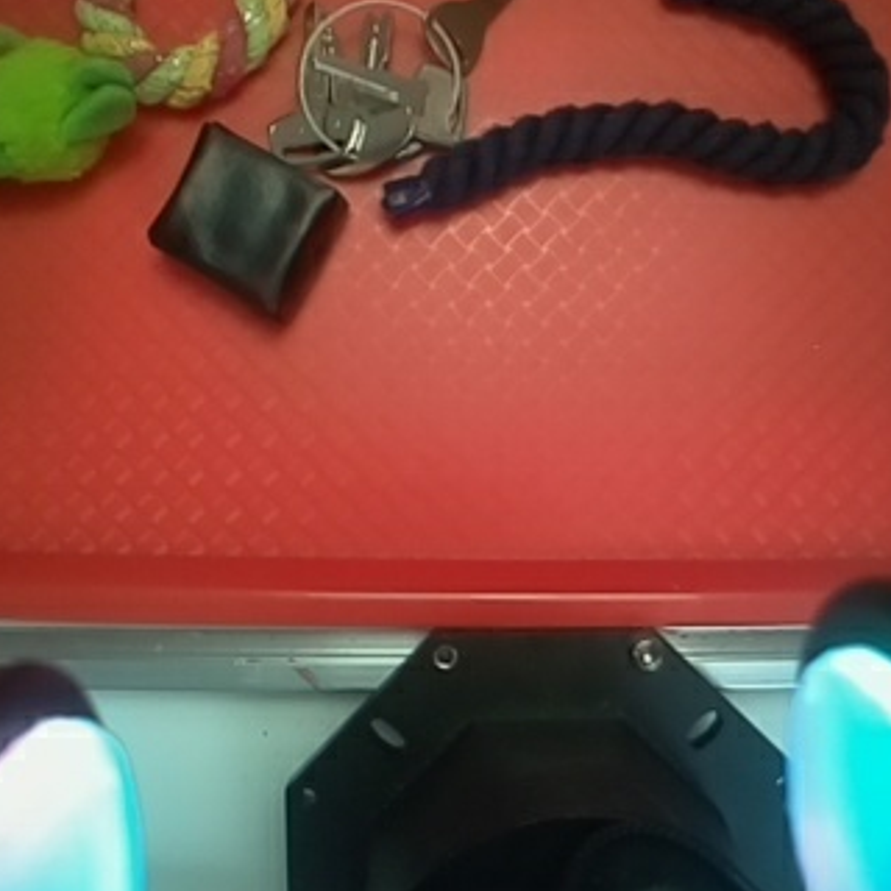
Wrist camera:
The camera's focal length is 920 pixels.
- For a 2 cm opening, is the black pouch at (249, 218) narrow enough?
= Nope.
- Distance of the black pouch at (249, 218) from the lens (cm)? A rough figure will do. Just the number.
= 27
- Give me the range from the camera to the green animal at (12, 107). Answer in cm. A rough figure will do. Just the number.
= 26
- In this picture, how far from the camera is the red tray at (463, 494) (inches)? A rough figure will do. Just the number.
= 11
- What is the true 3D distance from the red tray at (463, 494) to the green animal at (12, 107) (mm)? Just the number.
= 176
